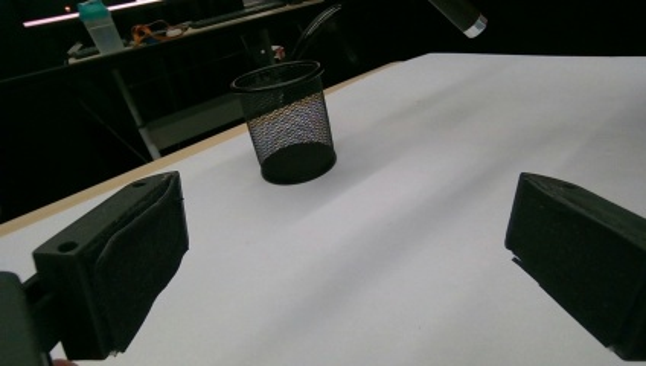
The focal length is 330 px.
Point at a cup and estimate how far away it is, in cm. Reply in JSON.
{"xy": [290, 121], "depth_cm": 30.2}
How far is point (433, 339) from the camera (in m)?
0.171
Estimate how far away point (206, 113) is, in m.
1.735
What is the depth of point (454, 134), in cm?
36.2
